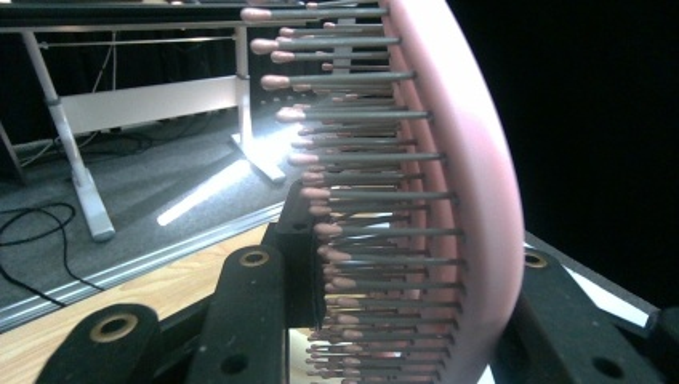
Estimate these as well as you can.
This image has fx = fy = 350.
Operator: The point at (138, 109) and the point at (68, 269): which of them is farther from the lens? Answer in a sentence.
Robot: Of the point at (138, 109) and the point at (68, 269), the one farther from the camera is the point at (138, 109).
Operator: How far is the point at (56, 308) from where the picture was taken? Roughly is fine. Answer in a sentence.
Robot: The camera is separated from the point at (56, 308) by 1.0 metres.
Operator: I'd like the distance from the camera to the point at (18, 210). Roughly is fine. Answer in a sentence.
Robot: The distance from the camera to the point at (18, 210) is 1.3 metres.
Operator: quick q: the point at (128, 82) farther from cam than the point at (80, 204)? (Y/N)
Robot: Y
